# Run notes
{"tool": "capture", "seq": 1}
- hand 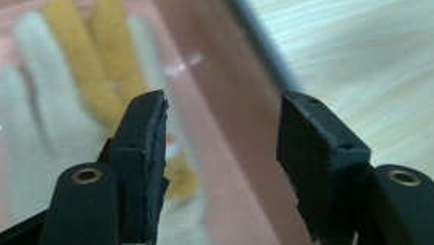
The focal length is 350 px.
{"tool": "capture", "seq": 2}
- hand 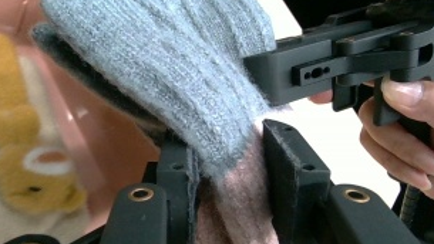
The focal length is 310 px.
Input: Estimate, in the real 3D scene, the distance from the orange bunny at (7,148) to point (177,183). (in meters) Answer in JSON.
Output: {"answer_m": 0.14}
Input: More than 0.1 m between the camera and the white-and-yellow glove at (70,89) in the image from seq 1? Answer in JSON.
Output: {"answer": true}
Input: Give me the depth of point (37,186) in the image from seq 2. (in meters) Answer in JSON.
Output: {"answer_m": 0.15}
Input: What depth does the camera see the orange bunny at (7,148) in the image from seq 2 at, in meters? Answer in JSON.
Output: {"answer_m": 0.16}
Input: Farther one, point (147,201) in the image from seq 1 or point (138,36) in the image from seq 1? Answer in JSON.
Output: {"answer": "point (138,36) in the image from seq 1"}
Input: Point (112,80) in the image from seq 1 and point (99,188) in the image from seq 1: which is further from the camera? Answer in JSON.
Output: {"answer": "point (112,80) in the image from seq 1"}
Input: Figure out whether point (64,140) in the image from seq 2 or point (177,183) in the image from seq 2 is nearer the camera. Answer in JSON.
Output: {"answer": "point (177,183) in the image from seq 2"}
